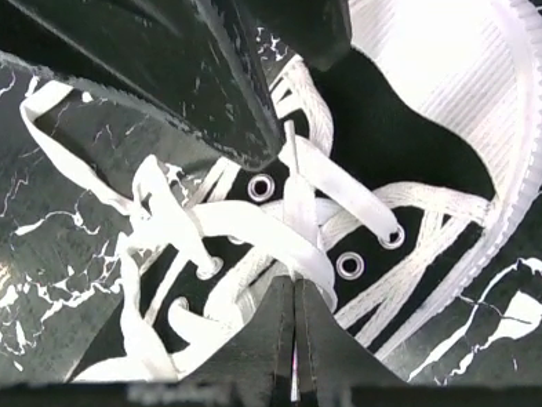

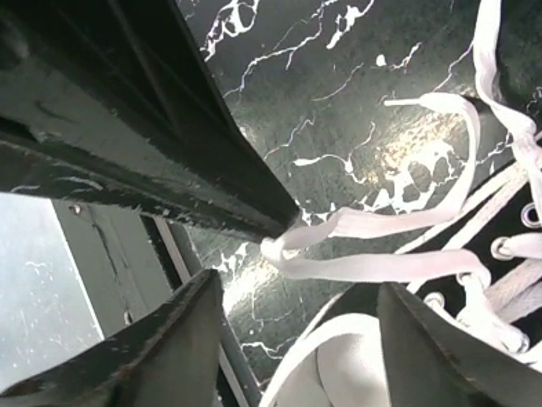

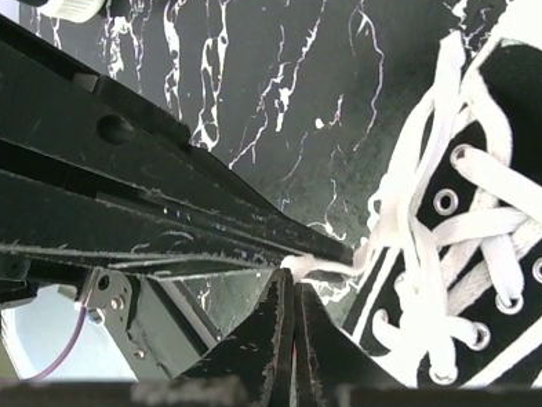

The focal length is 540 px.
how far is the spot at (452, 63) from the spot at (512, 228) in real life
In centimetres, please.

~5.9 cm

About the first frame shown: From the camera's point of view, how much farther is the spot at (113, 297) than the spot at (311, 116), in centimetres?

~8.9 cm

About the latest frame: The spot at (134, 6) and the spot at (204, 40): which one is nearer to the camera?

The spot at (204, 40)

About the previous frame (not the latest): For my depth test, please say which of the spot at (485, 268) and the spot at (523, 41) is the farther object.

The spot at (523, 41)

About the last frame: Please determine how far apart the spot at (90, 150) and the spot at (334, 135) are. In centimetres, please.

~16.5 cm

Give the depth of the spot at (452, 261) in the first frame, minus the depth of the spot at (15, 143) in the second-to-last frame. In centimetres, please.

6.2 cm

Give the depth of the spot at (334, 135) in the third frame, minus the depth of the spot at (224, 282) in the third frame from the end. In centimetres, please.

13.4 cm

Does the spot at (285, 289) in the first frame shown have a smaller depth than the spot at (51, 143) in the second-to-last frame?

No

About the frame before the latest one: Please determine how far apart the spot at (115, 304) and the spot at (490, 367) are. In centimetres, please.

~43.4 cm

